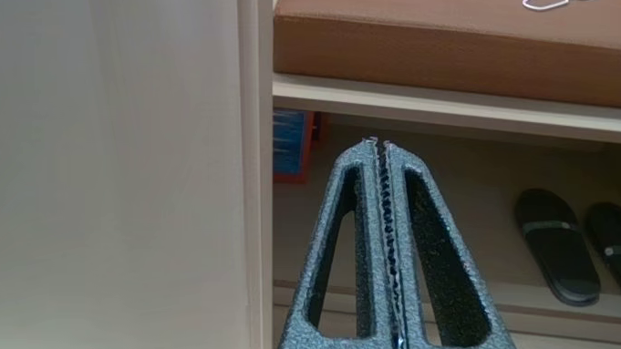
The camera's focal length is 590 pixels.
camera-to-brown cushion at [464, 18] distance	76.8 cm
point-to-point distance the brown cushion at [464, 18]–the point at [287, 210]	47.5 cm
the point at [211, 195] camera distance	56.2 cm
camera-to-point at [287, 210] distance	107.5 cm
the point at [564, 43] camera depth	74.2 cm
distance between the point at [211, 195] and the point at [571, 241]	74.4 cm
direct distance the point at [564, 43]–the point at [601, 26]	7.5 cm
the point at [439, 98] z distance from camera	78.3 cm
